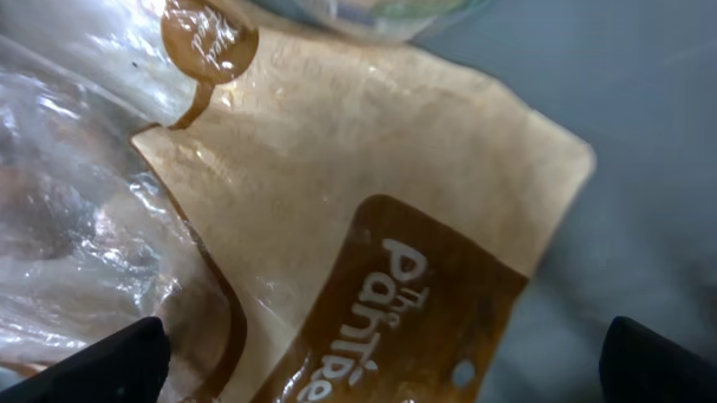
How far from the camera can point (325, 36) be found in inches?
4.83

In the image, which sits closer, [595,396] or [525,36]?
[525,36]

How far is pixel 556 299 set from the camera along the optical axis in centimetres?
12.8

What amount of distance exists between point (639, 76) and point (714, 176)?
41mm

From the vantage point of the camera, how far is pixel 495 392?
13.3cm

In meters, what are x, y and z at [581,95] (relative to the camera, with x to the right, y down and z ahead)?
(0.067, -0.032, 0.113)

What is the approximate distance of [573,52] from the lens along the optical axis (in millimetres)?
111

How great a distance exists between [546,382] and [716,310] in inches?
2.44

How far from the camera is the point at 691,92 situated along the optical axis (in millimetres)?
113

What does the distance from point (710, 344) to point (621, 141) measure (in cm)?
8.0

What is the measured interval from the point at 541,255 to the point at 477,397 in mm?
55

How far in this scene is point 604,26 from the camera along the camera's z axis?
4.30 inches

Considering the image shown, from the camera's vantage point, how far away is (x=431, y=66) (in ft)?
0.39

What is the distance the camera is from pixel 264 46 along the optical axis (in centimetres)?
12.5

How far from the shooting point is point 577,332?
0.426 ft

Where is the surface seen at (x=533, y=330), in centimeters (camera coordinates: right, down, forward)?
(6.0, 4.4, 13.0)

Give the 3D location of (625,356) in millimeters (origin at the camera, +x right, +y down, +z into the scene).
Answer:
(56, 32, 78)

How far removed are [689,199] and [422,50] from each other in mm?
97
